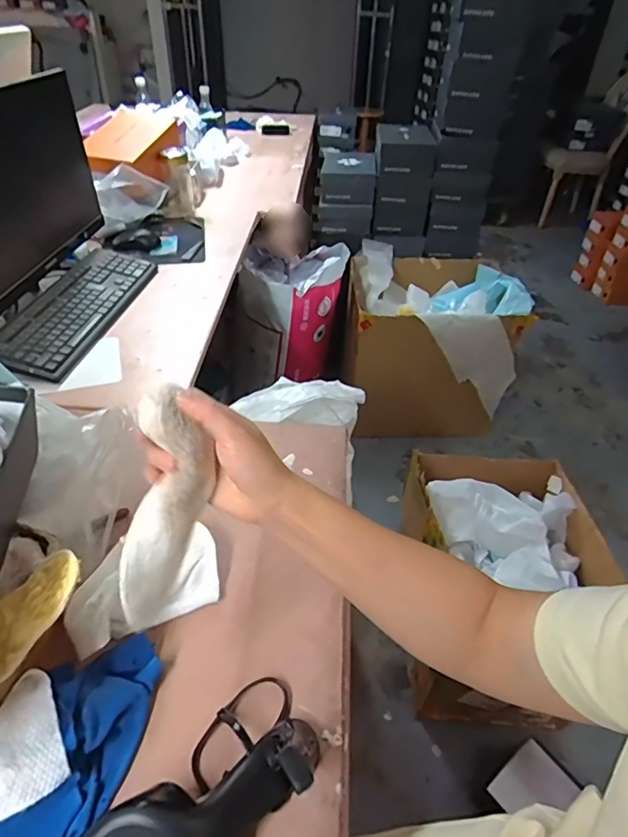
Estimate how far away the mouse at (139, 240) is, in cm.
123.3
